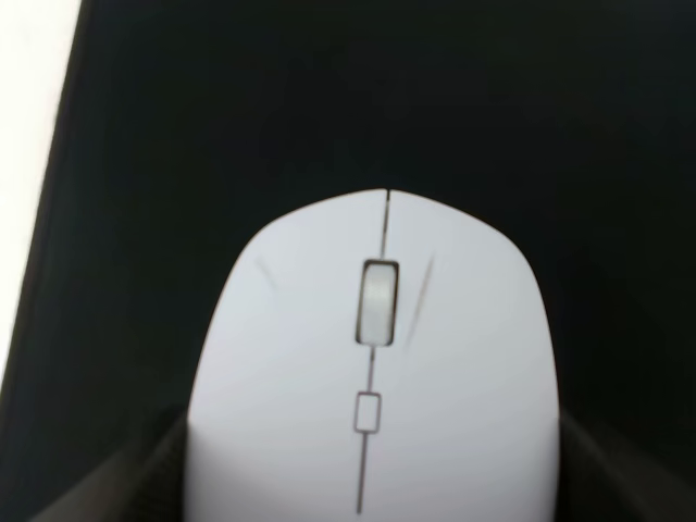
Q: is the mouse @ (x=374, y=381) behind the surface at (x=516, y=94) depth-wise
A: No
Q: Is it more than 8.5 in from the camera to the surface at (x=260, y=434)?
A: No
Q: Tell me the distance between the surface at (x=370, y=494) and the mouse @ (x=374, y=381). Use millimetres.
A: 18 mm
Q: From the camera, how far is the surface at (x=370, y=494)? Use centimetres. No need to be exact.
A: 11 cm
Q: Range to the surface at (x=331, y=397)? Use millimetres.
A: 112 mm
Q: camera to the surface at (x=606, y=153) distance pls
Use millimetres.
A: 196 mm
